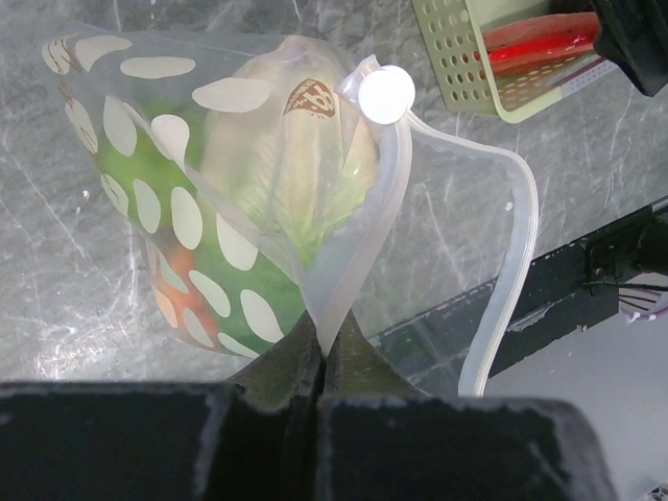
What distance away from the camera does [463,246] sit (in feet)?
1.514

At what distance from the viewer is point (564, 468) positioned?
30mm

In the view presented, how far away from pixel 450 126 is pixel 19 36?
0.338 metres

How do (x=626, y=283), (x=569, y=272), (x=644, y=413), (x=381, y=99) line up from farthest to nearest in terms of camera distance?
(x=644, y=413), (x=626, y=283), (x=569, y=272), (x=381, y=99)

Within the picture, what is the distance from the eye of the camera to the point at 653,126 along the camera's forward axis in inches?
20.40

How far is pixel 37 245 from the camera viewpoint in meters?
0.329

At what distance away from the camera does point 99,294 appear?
351 millimetres

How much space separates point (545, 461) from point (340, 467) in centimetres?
1.4

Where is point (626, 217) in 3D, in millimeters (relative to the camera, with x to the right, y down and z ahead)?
(361, -41, 538)

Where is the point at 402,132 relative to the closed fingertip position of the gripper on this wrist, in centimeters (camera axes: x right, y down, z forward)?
(2.2, -5.6, -0.6)

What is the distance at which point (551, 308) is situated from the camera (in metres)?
0.523

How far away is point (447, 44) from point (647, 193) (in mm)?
361

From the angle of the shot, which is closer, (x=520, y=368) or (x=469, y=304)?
(x=469, y=304)

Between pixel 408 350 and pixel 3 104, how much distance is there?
1.286ft

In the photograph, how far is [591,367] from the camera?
22.80 inches

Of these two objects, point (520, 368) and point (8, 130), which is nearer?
point (8, 130)

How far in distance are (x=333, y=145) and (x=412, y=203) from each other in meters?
0.283

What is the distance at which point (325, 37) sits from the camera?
362mm

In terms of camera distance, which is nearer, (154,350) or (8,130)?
(8,130)

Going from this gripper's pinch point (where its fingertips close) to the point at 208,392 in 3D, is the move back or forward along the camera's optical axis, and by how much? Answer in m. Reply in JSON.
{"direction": "back", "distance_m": 0.114}

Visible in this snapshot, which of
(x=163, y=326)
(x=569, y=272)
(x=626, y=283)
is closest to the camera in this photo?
(x=163, y=326)

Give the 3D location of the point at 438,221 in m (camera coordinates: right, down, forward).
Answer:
(0.104, -0.028, 0.444)

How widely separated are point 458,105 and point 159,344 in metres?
0.327

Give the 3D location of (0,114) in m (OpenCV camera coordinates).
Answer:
(-0.220, -0.090, 0.304)

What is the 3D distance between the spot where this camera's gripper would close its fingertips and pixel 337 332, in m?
0.040

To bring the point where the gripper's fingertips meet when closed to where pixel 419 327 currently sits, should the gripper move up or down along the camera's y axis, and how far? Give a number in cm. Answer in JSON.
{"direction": "down", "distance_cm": 6.1}

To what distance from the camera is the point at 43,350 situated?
34.7 centimetres
